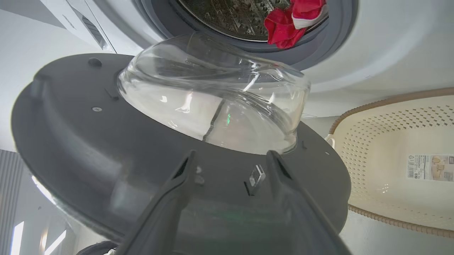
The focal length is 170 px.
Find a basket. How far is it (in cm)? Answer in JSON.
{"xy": [372, 141], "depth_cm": 41.0}
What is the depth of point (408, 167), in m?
0.397
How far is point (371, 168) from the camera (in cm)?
41.4
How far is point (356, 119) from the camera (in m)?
0.403
